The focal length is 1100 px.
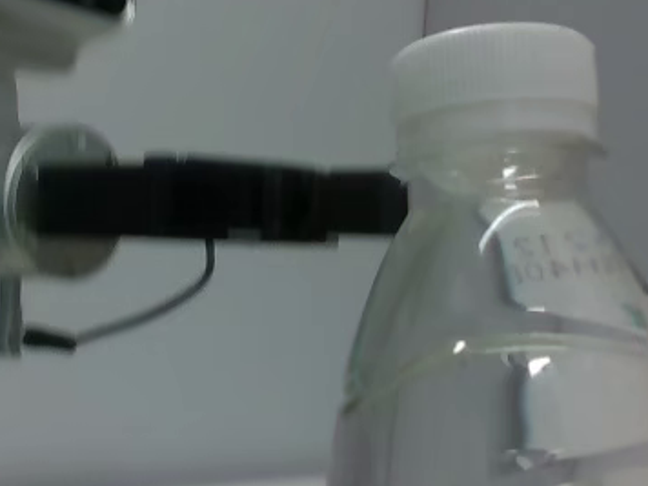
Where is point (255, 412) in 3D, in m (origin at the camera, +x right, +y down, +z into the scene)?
(-0.054, 0.134, 0.873)

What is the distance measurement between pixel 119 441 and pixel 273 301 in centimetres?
15.9

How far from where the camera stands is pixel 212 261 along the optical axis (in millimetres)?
813

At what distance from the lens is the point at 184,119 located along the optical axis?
2.635ft

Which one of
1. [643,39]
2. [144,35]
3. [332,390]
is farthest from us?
[332,390]

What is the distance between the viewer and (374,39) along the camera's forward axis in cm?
84.9

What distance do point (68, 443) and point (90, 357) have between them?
67mm

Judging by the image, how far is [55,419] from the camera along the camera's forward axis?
81.0 cm

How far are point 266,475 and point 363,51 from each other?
33.9 cm

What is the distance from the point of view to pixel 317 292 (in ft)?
2.867

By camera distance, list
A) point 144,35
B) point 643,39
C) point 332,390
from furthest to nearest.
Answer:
point 332,390, point 144,35, point 643,39

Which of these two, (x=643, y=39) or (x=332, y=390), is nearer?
(x=643, y=39)

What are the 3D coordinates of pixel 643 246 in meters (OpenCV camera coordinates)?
(0.176, 0.002, 0.631)

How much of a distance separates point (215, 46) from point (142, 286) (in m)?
0.187

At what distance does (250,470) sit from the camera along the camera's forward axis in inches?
34.52

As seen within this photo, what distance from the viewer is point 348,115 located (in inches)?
33.62

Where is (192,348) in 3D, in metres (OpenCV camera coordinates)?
(-0.101, 0.081, 0.842)

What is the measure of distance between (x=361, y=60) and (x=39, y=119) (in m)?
0.251

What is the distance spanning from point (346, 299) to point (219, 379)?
120mm

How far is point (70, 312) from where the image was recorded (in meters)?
0.799

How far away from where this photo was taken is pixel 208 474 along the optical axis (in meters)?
0.863

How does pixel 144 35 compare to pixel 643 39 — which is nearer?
pixel 643 39
